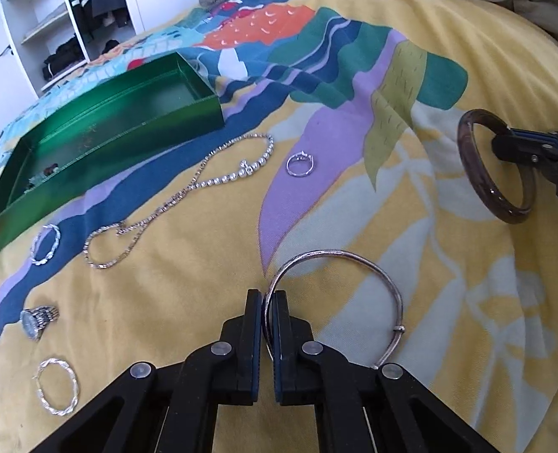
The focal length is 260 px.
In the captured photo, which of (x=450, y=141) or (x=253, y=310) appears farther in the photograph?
(x=450, y=141)

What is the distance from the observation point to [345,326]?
0.113m

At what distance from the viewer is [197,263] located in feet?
0.462

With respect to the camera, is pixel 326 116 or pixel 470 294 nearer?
pixel 470 294

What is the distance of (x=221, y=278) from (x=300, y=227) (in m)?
0.052

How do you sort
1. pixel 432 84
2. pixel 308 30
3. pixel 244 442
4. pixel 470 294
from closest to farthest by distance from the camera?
pixel 244 442, pixel 470 294, pixel 432 84, pixel 308 30

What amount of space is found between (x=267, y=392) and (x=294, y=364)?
0.150 feet

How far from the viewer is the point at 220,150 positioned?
196 mm

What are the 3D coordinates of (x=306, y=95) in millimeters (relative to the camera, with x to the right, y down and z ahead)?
(27, -120, 215)

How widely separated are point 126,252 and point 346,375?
151 millimetres

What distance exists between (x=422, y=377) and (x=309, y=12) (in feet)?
1.404

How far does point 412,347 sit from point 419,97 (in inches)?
7.28

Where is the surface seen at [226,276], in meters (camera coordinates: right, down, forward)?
(-0.028, 0.027, 0.135)

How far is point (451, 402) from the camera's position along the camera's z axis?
7.9cm

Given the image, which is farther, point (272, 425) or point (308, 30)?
point (308, 30)

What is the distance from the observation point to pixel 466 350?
9.1 cm

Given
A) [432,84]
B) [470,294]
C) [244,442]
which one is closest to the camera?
[244,442]

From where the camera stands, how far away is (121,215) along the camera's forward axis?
0.168 metres

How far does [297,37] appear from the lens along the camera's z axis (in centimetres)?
28.2

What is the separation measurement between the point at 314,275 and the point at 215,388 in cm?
8.1

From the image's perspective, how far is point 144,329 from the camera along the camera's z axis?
12.0 cm

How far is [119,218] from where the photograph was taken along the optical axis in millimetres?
167

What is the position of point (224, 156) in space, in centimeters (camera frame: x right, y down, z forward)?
(-4.1, -5.4, 19.1)
